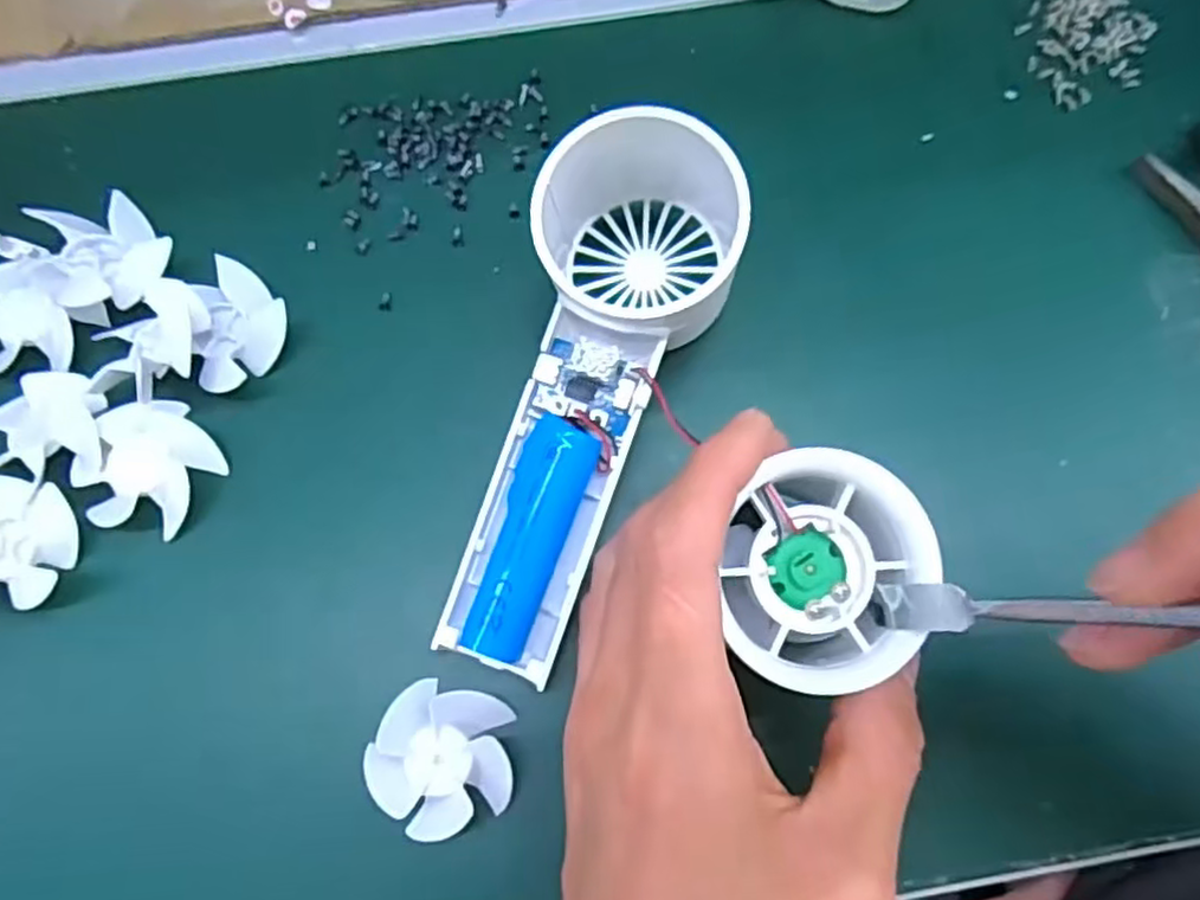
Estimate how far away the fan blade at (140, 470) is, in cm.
24.7
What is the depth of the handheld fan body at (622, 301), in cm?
23.2
